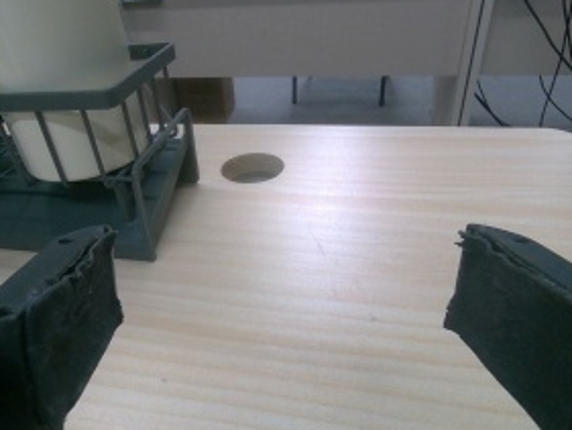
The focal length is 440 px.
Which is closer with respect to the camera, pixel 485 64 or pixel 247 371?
pixel 247 371

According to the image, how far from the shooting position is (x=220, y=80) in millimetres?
1972

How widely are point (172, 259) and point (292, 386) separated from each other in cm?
11.0

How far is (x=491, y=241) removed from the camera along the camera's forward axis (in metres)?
0.091

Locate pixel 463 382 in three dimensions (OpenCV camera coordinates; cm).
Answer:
(7.3, 7.0, 19.1)

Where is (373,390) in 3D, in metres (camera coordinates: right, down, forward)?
(0.036, 0.073, 0.188)

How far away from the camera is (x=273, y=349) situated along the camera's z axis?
8.12 inches

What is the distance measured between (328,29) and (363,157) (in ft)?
3.992

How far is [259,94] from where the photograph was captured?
92.14 inches

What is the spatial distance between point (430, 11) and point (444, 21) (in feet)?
0.180

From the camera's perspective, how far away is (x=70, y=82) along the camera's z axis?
21.9 cm

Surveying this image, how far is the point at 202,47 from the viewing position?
1.547 meters

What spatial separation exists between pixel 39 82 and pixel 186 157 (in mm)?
124

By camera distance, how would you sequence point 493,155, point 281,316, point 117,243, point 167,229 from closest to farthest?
point 281,316 → point 117,243 → point 167,229 → point 493,155

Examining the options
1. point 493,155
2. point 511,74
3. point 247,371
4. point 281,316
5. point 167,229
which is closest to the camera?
point 247,371

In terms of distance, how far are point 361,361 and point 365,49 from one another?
4.644 ft

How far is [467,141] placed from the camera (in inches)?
14.77

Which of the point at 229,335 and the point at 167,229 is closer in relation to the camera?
the point at 229,335

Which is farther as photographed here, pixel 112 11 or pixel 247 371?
pixel 112 11

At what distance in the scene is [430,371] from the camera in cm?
19.5

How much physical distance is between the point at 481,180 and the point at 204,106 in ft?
6.100

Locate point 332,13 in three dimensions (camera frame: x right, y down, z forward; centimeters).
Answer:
(14.4, -63.2, 140.8)

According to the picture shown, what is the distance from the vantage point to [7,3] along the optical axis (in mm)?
192
